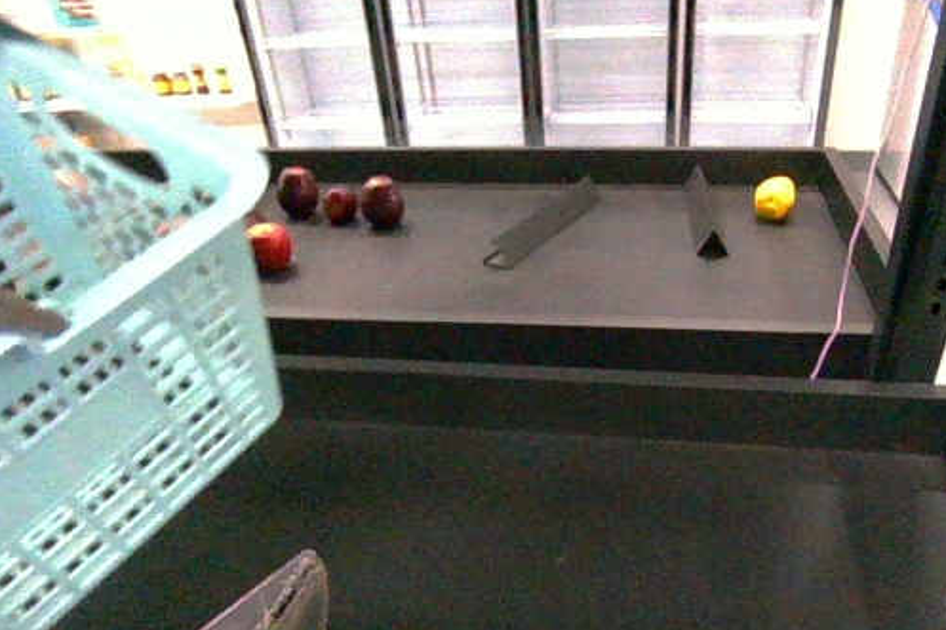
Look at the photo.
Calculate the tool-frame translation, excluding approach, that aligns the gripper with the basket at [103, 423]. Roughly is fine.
Left: 23 centimeters and down: 11 centimeters
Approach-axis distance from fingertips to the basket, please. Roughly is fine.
23 centimeters
